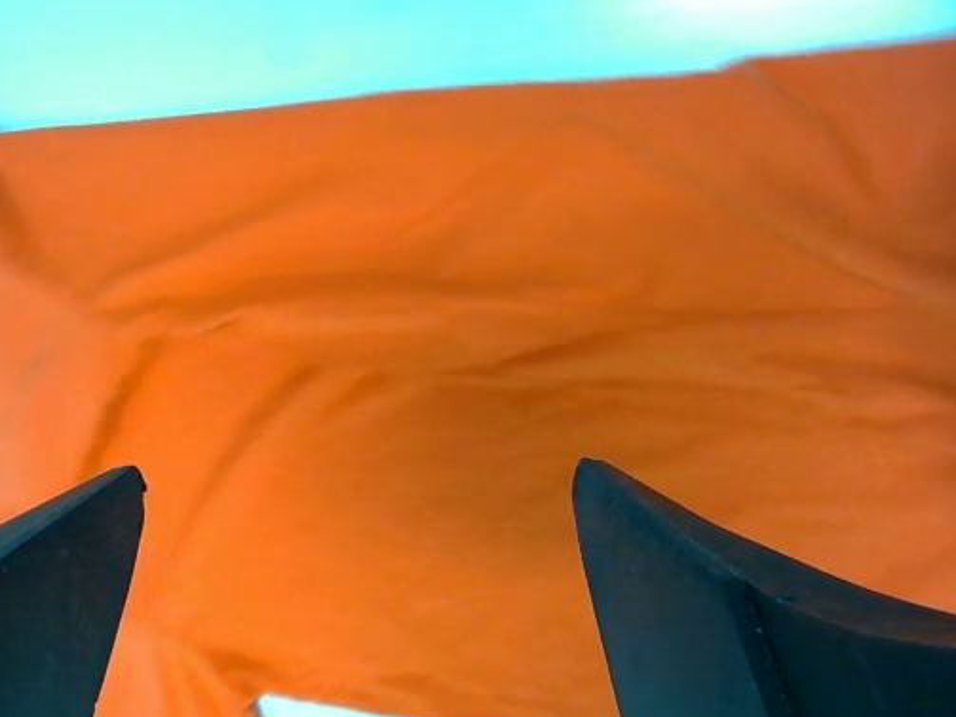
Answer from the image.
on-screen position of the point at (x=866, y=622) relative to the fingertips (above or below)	below
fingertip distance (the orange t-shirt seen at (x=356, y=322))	174 millimeters
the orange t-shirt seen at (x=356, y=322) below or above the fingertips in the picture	above
